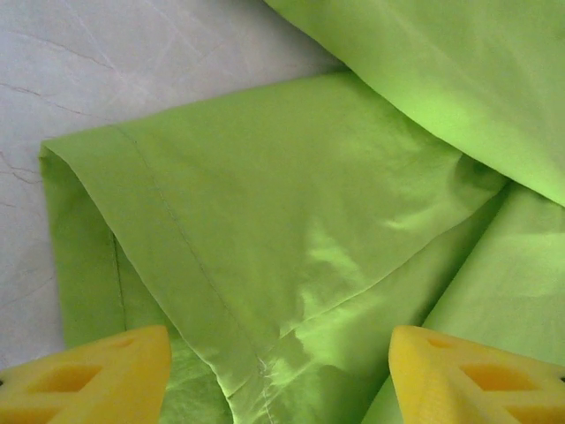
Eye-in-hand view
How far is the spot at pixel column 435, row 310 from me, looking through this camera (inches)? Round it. Approx. 6 inches
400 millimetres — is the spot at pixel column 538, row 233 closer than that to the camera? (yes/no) Yes
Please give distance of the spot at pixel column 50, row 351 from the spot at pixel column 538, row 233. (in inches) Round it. Approx. 9 inches
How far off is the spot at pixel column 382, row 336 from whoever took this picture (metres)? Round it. Approx. 0.17 metres
